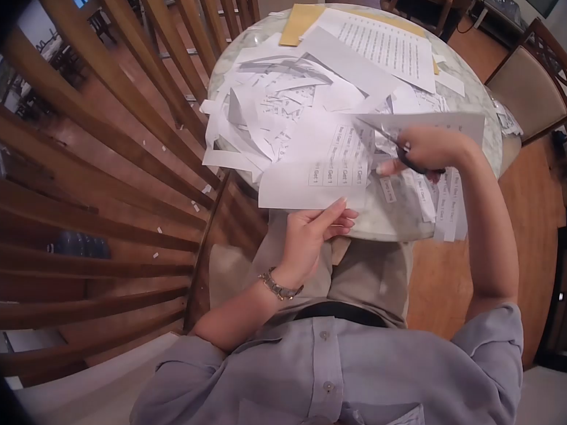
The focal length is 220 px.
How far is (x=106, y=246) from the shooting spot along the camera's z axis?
3.723 feet

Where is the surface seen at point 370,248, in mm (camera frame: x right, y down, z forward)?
(166, 71, 404)

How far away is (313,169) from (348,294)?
0.892ft

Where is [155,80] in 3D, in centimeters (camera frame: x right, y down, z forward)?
(-34.8, -34.2, 44.4)

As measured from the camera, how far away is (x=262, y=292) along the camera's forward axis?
0.840ft

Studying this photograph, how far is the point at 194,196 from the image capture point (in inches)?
33.61

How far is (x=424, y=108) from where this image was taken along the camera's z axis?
0.329m

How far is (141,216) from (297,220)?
1.259 meters

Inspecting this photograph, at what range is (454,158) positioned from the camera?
166mm

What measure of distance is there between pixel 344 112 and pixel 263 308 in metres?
0.320

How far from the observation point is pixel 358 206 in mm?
252

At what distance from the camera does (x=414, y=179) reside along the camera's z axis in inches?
12.09

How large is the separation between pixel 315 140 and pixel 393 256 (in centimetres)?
25.6

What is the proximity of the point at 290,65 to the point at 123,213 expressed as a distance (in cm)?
138.8

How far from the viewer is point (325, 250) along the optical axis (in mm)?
451

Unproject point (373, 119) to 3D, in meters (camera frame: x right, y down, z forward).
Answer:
(0.127, -0.134, 0.284)

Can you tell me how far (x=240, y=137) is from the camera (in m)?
0.346

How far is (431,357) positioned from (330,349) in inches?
4.74
